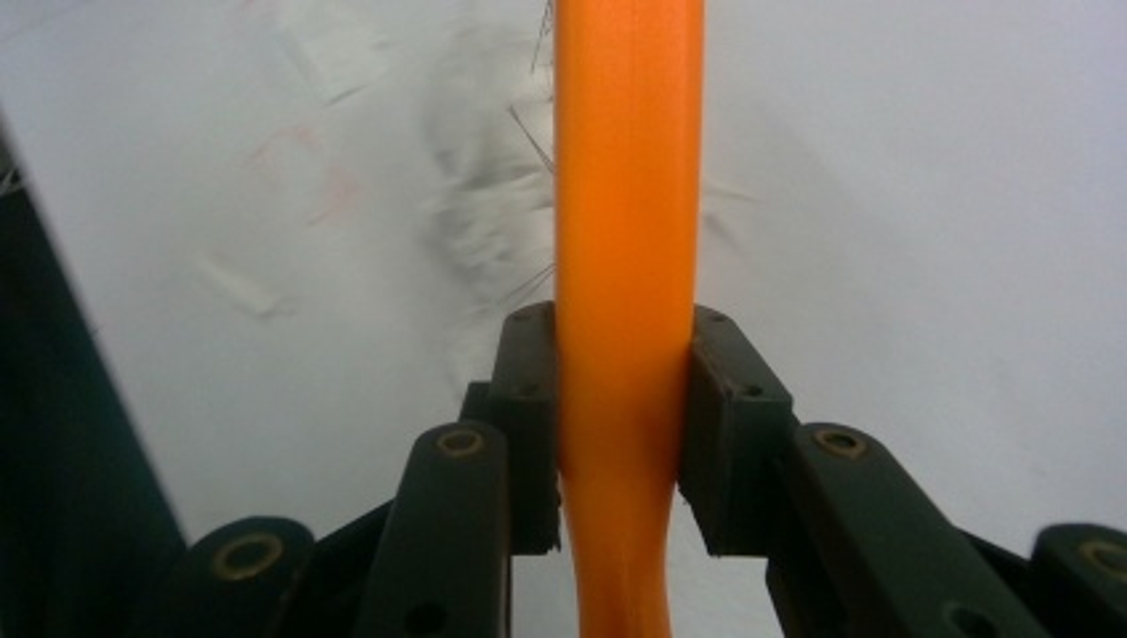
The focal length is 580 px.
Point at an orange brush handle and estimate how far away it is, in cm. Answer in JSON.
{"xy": [628, 41], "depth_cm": 8.1}
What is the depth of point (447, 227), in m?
0.230
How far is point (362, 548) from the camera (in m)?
0.067
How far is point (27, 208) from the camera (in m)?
0.239
